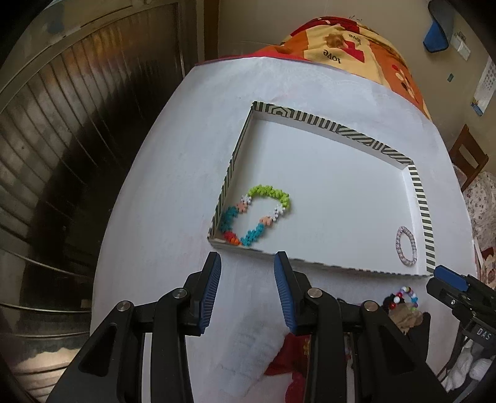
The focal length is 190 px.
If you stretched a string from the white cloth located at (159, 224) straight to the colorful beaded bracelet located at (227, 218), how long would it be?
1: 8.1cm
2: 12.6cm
1
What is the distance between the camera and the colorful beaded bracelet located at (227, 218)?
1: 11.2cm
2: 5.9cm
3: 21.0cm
3
